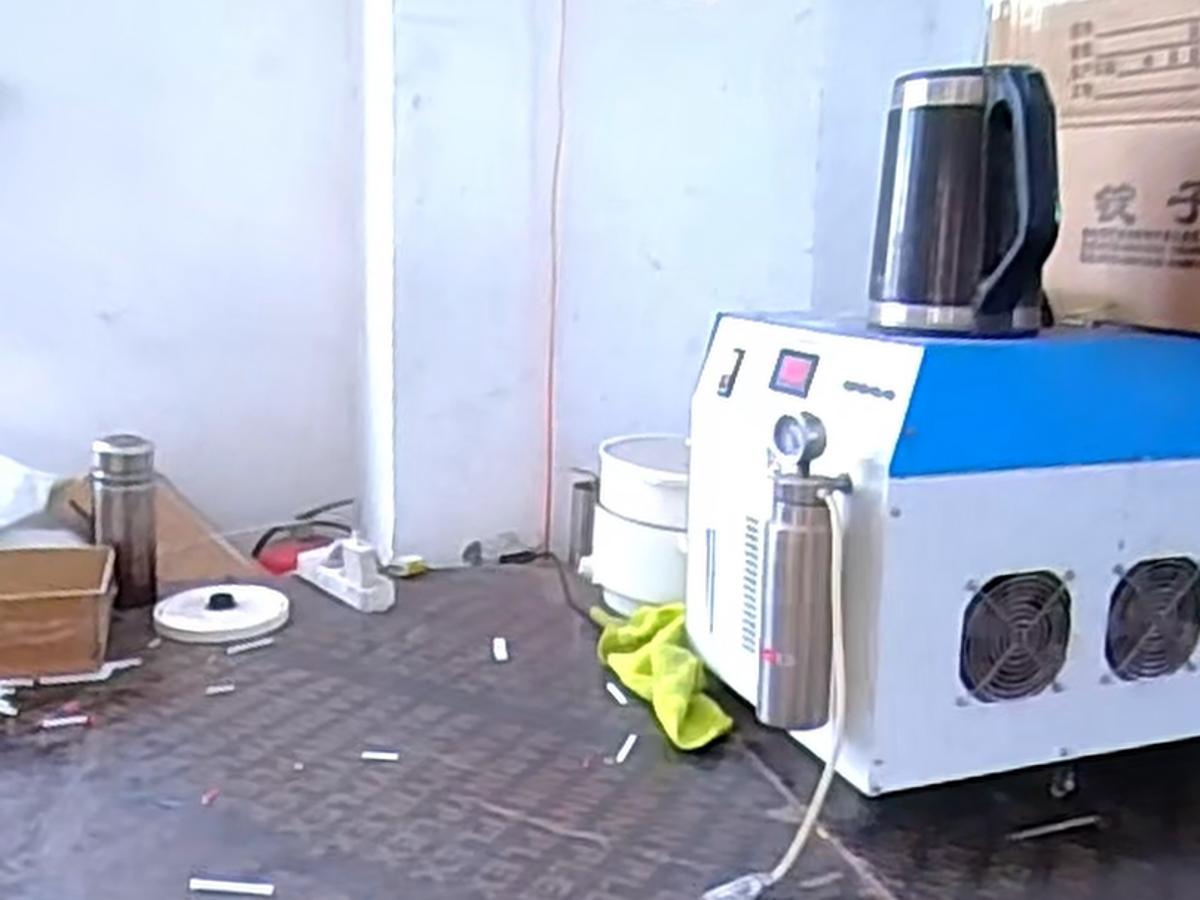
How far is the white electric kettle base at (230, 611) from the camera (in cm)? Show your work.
Edges: (152, 614), (289, 614)
Physical size ≈ 17.5 cm
Apparent size = 289 - 152 = 137 px
Focal length ≈ 1170 px
Distance = focal length * physical size / apparent size = 1170 * 17.5 / 137 = 149.5 cm
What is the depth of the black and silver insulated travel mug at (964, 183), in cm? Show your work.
Edges: (983, 65), (955, 333)
Physical size ≈ 22.6 cm
Apparent size = sqrt((983 - 955)^2 + (333 - 65)^2) = 269 px
Distance = focal length * physical size / apparent size = 1170 * 22.6 / 269 = 98.3 cm
